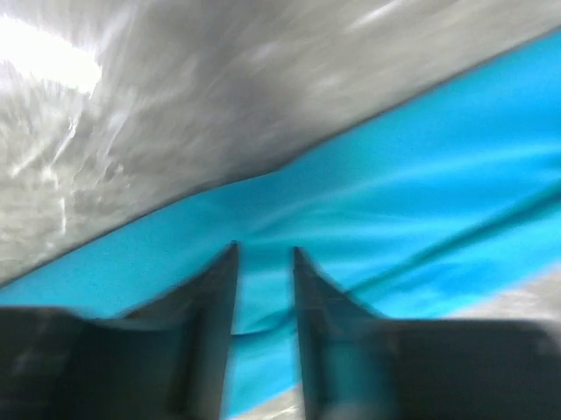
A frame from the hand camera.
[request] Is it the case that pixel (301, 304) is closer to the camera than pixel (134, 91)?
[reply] Yes.
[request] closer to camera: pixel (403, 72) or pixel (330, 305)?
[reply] pixel (330, 305)
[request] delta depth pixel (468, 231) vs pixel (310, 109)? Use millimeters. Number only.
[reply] 75
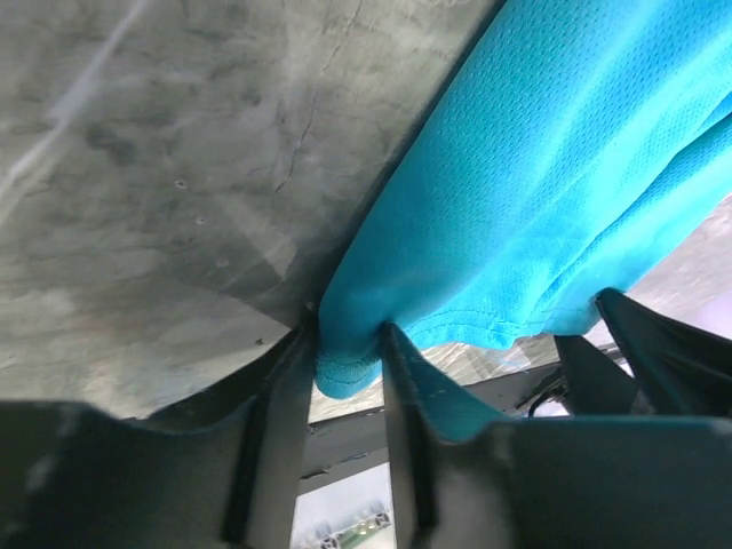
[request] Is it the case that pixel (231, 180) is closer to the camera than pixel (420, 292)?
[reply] Yes.
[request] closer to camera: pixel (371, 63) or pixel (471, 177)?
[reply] pixel (371, 63)
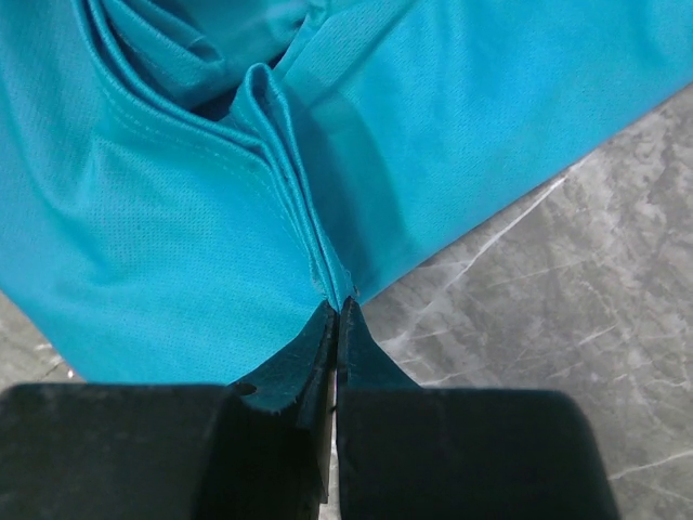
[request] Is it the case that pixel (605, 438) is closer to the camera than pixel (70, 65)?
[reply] No.
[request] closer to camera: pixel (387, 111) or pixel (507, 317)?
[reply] pixel (387, 111)
